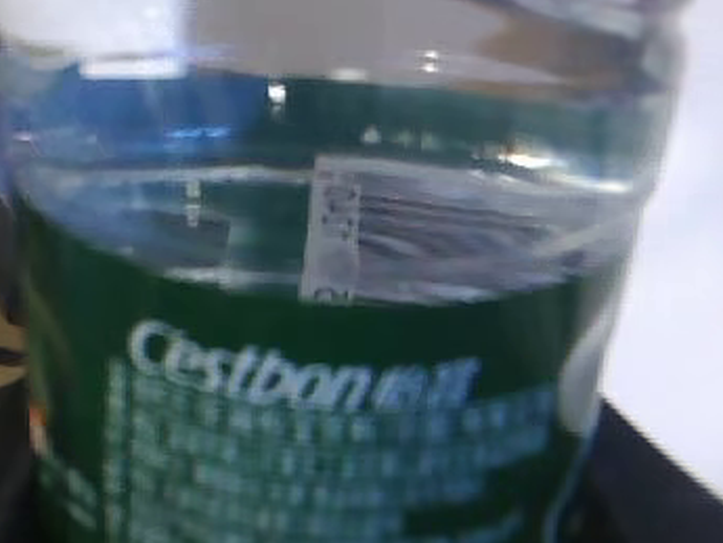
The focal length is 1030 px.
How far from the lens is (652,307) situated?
0.517 meters

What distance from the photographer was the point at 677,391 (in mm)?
487

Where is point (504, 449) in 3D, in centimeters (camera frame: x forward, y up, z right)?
(7.4, -1.2, 1.0)

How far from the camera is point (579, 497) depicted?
88 mm

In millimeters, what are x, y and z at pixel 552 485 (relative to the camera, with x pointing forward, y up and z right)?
(81, -16, 14)

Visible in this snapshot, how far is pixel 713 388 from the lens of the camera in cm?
48.3

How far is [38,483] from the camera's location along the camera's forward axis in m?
0.088

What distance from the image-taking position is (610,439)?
0.096 metres

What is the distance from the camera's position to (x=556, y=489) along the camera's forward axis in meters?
0.082

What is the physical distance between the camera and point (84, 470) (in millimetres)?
78

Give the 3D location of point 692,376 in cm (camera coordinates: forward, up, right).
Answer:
(48.9, -4.6, 15.0)

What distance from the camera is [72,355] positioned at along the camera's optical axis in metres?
0.074

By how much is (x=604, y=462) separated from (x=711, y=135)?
51.5cm
